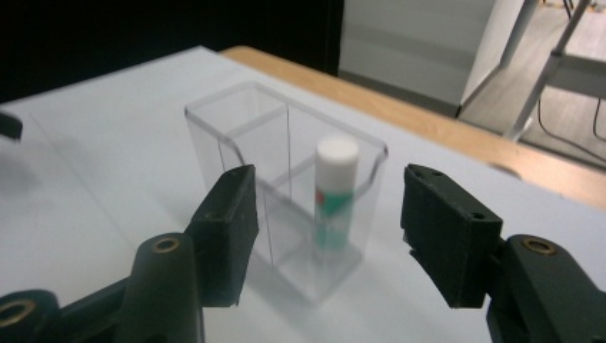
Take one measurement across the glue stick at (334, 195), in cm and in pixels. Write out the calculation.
Real size ≈ 6.7 cm
Endpoints: (332, 249), (338, 137)
Apparent size = √((338 - 332)² + (249 - 137)²) = 112 px
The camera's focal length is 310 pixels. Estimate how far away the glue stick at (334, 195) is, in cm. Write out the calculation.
Distance from the camera = focal length · real size / apparent size = 310 · 6.7 / 112 = 18.5 cm
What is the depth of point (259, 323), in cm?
20.1
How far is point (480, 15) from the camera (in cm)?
132.1
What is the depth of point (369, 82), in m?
1.844
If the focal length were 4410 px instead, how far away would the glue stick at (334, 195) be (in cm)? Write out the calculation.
Distance from the camera = focal length · real size / apparent size = 4410 · 6.7 / 112 = 263.8 cm
